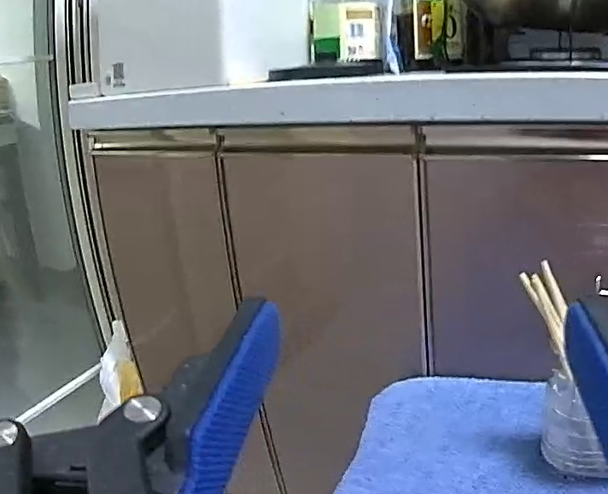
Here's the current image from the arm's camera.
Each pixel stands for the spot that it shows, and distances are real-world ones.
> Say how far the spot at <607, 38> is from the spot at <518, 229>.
39.6 cm
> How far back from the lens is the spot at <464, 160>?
49.8 cm
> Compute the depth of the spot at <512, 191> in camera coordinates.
48.5 cm
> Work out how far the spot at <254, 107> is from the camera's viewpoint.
58.4 cm
